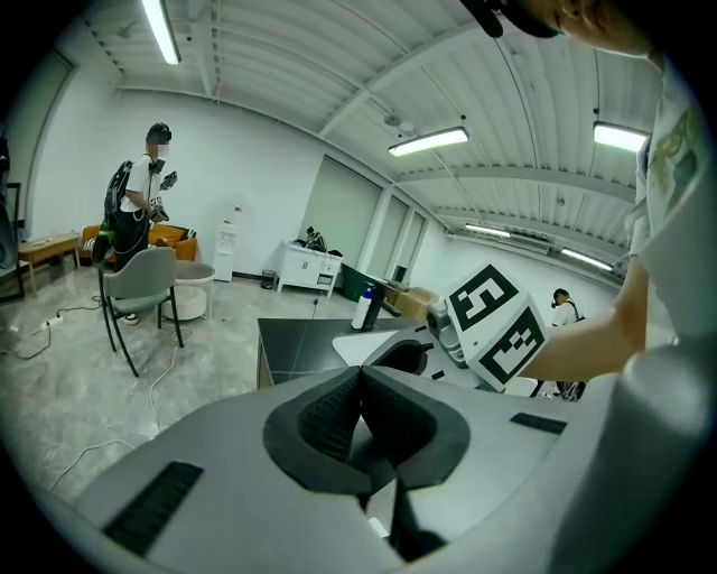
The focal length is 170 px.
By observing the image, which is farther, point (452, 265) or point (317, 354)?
point (452, 265)

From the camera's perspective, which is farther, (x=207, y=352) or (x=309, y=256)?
(x=309, y=256)

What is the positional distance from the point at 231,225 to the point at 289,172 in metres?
1.375

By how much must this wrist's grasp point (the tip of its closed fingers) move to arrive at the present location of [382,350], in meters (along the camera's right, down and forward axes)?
(0.022, 0.028, 0.095)

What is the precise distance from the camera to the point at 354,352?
0.477 metres

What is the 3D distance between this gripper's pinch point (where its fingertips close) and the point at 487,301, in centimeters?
10.6

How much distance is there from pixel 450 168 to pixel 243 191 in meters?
3.586

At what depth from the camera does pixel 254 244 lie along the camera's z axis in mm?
2631

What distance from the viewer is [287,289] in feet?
9.603

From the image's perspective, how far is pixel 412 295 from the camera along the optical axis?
3.567 metres

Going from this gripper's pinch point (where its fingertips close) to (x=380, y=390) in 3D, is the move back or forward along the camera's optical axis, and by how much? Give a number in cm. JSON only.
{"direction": "back", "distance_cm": 2.6}

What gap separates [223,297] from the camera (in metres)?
1.866

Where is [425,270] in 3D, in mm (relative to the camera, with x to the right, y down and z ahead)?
(2192, -508, 5354)

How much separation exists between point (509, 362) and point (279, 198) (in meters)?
3.318

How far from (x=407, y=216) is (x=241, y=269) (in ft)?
13.794

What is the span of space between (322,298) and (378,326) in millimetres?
2497

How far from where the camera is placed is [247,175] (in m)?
2.186

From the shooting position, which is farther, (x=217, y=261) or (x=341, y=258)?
(x=341, y=258)

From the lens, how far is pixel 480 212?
353.5 cm

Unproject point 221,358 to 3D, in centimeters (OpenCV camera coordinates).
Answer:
(-106.7, 56.2, 104.6)

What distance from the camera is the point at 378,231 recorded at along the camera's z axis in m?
3.992

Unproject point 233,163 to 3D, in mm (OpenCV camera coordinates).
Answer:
(-2009, -1981, 1994)

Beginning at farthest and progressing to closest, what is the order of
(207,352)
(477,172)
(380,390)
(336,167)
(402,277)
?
1. (402,277)
2. (336,167)
3. (477,172)
4. (207,352)
5. (380,390)

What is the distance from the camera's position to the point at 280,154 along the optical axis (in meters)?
2.339

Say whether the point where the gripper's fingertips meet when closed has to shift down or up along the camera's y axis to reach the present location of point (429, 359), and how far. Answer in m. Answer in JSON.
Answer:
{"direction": "down", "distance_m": 0.021}

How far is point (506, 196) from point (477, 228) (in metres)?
1.445

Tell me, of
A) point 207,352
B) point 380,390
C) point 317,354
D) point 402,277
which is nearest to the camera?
point 380,390
